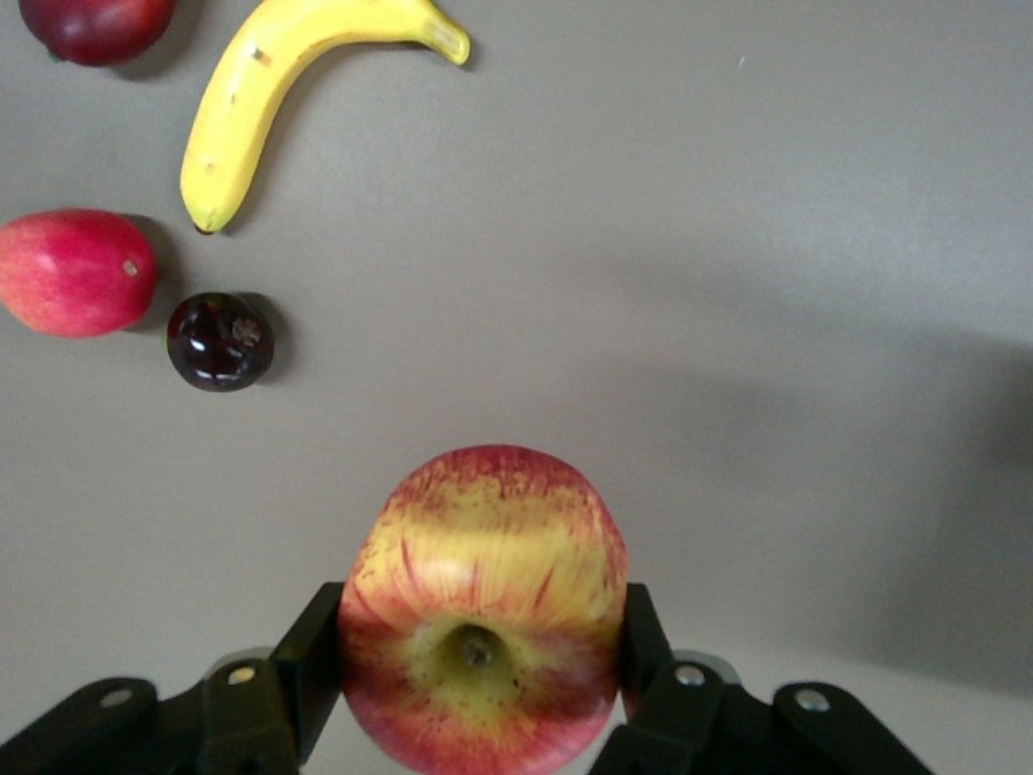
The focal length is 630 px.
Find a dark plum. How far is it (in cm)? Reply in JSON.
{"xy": [221, 343], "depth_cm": 36.0}
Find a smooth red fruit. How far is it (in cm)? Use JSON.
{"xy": [73, 272], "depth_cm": 33.3}
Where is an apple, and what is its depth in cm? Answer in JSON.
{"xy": [483, 606], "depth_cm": 12.3}
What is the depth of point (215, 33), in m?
0.356
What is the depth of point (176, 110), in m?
0.368
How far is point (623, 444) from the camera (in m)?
0.431
